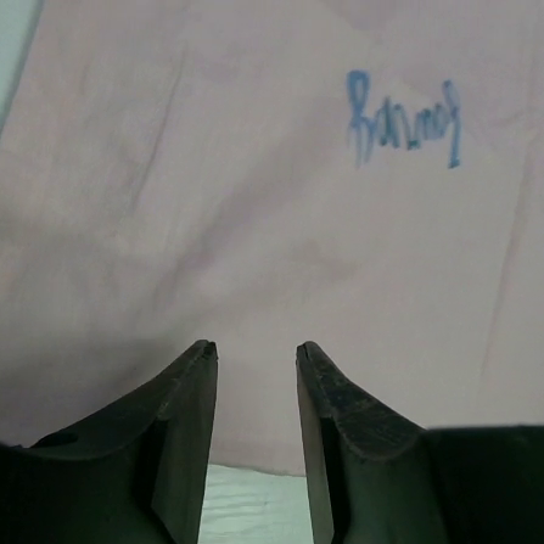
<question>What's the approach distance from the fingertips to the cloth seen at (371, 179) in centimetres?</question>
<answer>~13.2 cm.</answer>
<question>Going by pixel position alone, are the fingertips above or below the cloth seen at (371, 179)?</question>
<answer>Below.</answer>
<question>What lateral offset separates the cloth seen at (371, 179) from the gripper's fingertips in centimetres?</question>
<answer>Right 5.9 cm.</answer>
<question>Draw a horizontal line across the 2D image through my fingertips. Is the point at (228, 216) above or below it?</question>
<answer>Above.</answer>
